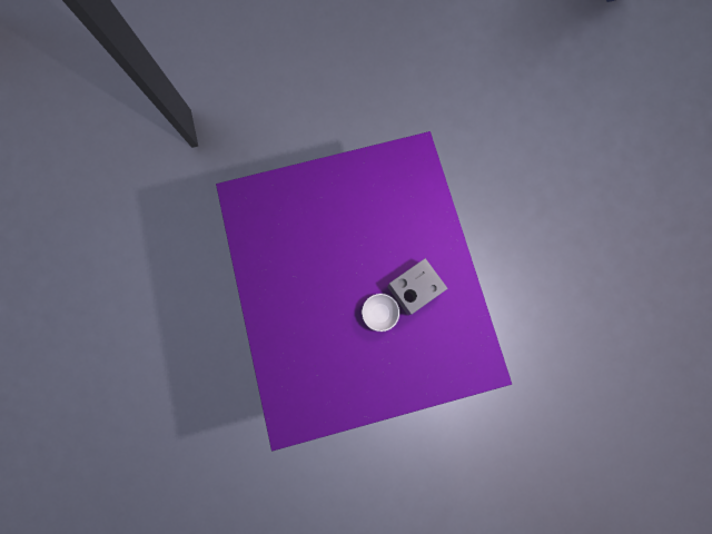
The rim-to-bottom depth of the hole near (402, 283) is 1.4 centimetres.
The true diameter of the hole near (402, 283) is 2.6 centimetres.
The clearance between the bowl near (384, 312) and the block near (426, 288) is 1.1 centimetres.
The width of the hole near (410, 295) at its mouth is 3.7 centimetres.
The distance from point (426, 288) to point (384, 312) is 14.5 centimetres.
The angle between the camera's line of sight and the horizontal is 80°.
